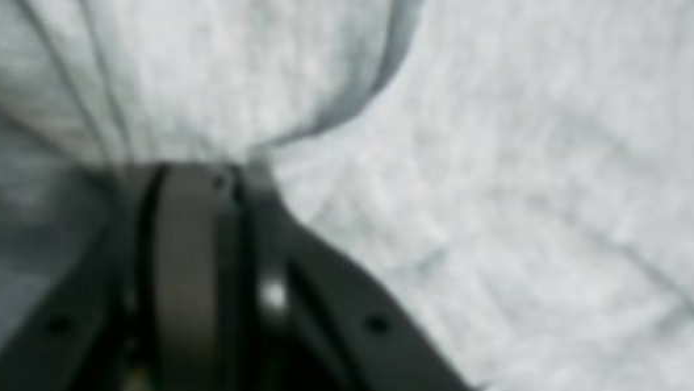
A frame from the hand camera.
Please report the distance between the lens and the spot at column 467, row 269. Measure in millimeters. 150 mm or so.
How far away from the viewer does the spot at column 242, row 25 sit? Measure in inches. About 5.0 in.
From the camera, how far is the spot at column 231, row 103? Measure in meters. The spot at column 231, row 103 sits about 0.130 m away.
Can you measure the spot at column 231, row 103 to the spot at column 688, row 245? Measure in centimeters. They're about 9.7 cm apart.
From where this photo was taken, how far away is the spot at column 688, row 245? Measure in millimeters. 160 mm, roughly.
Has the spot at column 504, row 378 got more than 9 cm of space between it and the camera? yep
